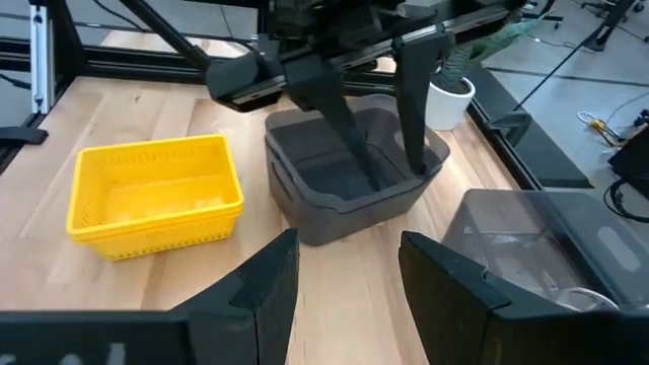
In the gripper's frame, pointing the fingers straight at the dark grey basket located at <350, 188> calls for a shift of 2.8 cm right and 11.4 cm down.
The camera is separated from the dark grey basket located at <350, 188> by 46.7 cm.
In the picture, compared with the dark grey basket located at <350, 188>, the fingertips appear lower.
